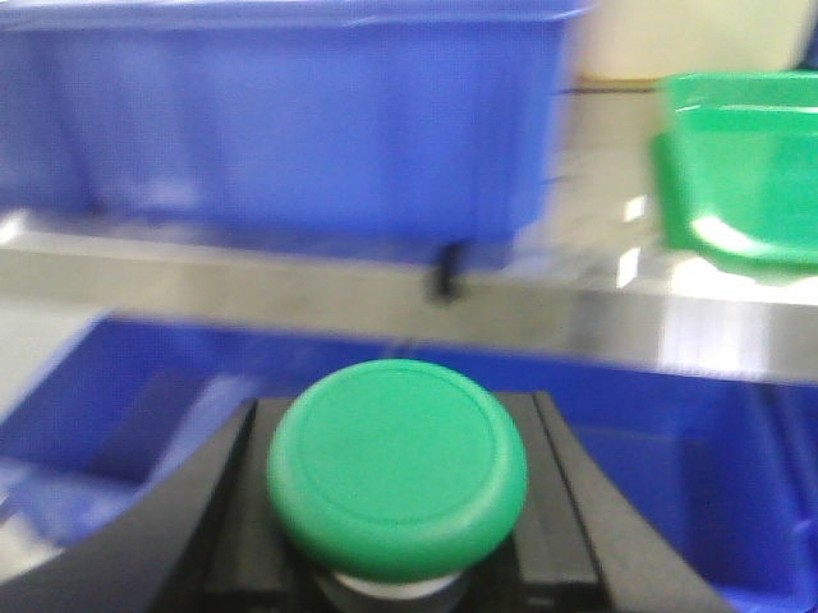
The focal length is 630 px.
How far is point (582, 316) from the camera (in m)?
0.372
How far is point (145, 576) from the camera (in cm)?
6.6
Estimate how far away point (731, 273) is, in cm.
36.0
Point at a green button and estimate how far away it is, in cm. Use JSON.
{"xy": [396, 466], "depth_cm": 8.5}
